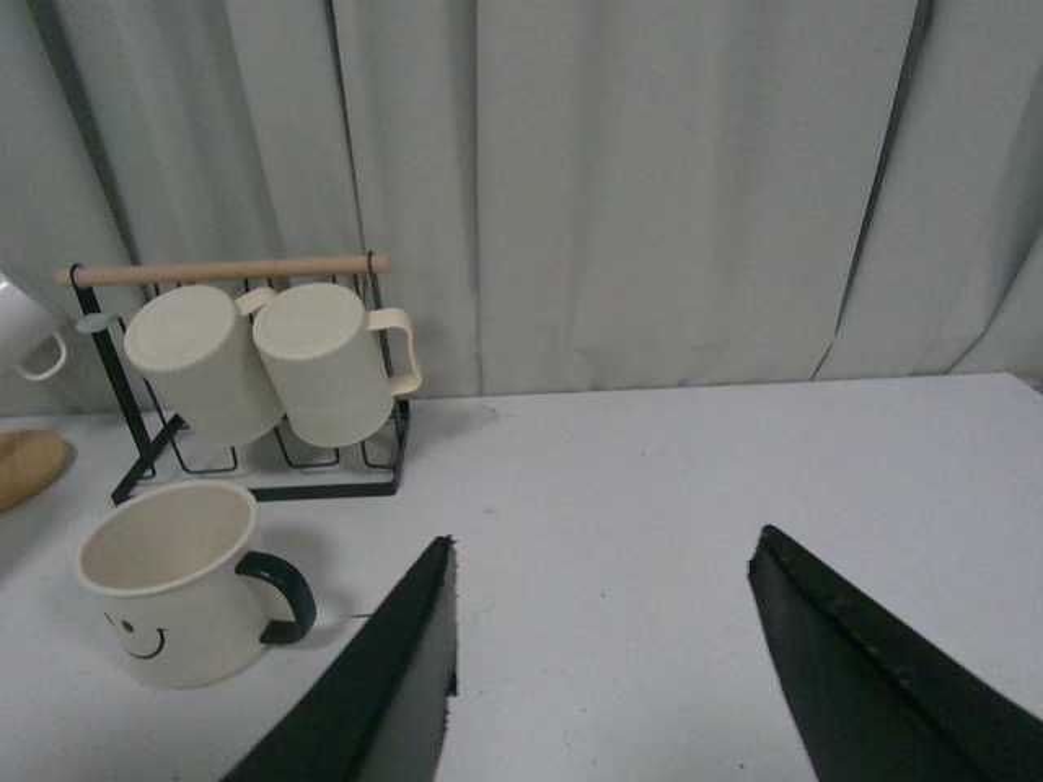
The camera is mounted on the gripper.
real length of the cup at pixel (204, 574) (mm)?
117 millimeters
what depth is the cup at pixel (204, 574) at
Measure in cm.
32.7 centimeters
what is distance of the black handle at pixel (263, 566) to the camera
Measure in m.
0.345 meters
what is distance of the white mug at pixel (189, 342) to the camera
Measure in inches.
16.5 inches
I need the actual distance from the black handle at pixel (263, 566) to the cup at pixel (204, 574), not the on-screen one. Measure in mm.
29 millimeters
